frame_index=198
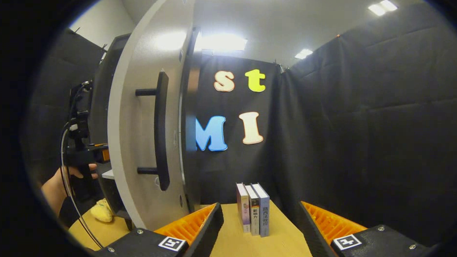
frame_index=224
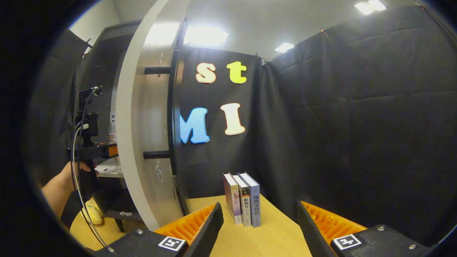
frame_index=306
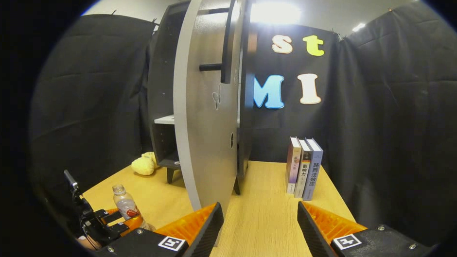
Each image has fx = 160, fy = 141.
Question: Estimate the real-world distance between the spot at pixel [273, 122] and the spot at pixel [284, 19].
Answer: 1057 millimeters.

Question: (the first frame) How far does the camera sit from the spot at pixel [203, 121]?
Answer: 1099 millimeters.

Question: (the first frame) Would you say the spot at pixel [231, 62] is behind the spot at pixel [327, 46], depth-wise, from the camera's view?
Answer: Yep.

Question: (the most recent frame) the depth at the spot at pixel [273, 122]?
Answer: 1024 millimeters.

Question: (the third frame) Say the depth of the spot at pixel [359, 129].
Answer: 663 millimeters.

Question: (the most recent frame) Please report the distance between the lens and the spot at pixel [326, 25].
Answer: 909 millimeters.

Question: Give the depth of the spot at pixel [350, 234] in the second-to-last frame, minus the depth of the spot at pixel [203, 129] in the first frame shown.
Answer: -1038 millimeters.

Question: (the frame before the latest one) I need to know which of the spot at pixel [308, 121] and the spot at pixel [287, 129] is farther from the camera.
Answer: The spot at pixel [287, 129].

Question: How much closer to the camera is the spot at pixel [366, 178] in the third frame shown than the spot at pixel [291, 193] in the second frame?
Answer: 314 millimeters.

